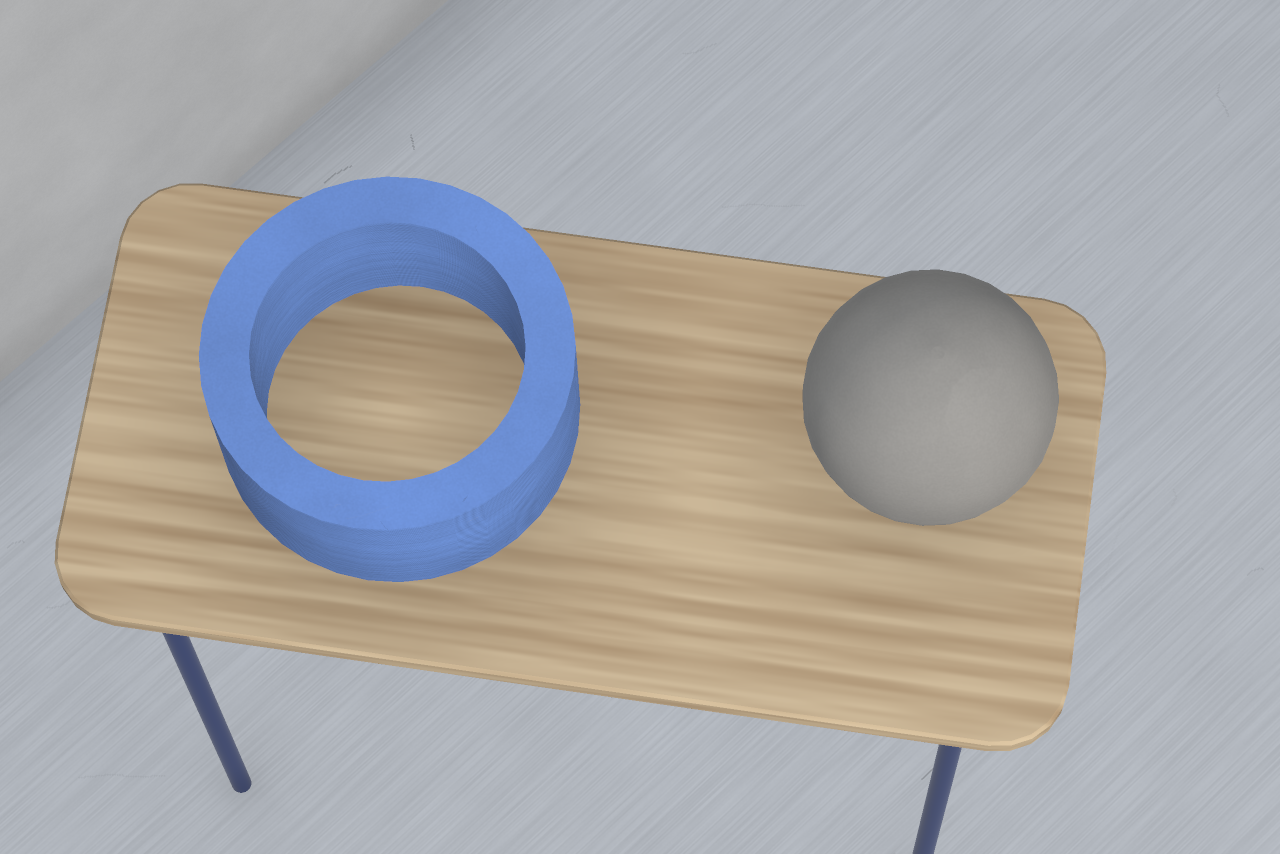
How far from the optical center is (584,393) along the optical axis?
3.631 feet

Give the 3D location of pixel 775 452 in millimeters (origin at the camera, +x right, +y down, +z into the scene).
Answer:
(39, 7, 1100)

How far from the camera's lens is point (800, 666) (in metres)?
1.079

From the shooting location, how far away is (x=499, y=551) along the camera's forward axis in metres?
1.091

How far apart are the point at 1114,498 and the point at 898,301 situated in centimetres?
31.8

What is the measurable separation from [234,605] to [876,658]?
18.1cm

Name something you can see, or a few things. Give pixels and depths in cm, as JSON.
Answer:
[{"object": "ball", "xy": [930, 397], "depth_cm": 103.2}]

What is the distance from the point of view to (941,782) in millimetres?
1157

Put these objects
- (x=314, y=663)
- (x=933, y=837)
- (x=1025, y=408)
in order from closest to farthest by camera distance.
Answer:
(x=1025, y=408), (x=933, y=837), (x=314, y=663)

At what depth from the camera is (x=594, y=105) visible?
54.92 inches

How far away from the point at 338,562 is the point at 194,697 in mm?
139

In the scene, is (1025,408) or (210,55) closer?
(1025,408)

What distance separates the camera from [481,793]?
4.301ft

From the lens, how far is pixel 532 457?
1.050 m

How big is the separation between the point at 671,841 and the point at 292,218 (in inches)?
12.69

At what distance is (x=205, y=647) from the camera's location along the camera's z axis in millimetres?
1329

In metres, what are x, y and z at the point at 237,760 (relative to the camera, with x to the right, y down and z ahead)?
(-0.133, 0.110, 1.277)
